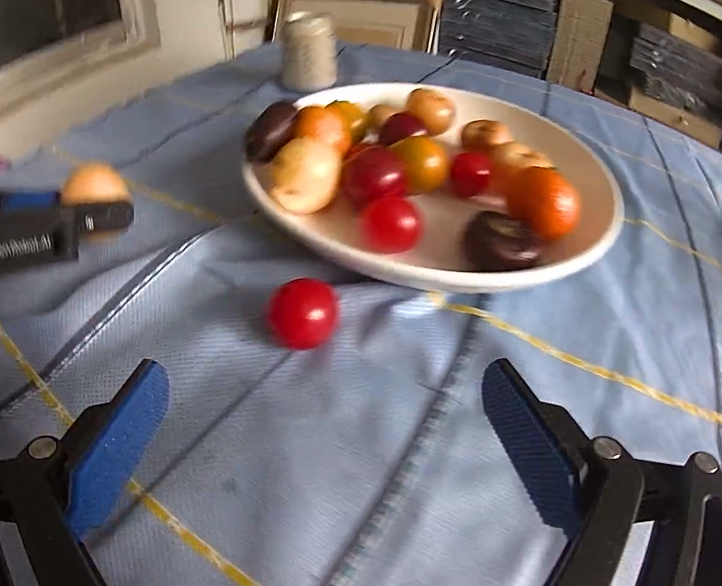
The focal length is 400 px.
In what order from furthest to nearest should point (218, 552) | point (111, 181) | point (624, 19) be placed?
point (624, 19) > point (111, 181) > point (218, 552)

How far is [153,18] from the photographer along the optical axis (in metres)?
0.97

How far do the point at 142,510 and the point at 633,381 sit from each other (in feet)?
0.75

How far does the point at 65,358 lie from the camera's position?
16.5 cm

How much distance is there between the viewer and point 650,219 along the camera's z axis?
0.27 m

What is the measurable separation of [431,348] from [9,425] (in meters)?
0.21

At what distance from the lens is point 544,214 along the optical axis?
0.20m

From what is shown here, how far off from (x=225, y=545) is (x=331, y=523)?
39 mm

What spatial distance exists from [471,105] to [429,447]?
300 mm

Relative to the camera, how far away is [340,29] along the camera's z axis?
47.39 inches

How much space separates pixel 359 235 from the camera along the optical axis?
0.22 metres

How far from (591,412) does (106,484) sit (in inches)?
7.32

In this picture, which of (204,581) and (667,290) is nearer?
(204,581)

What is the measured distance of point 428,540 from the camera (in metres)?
0.12

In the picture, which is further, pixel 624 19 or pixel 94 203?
pixel 624 19

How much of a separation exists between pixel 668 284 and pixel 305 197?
0.25m

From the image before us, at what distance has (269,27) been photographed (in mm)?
1340

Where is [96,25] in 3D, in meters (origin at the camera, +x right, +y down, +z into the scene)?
(-0.851, -0.856, 0.877)

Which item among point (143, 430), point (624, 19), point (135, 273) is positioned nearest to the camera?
point (143, 430)

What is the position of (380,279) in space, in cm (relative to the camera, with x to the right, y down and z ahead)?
(0.9, -0.6, 19.1)

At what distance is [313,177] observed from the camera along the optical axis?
20.9 centimetres

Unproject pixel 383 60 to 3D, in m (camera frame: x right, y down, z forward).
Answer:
(0.040, -0.350, 0.538)

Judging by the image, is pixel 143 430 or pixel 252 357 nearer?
pixel 143 430
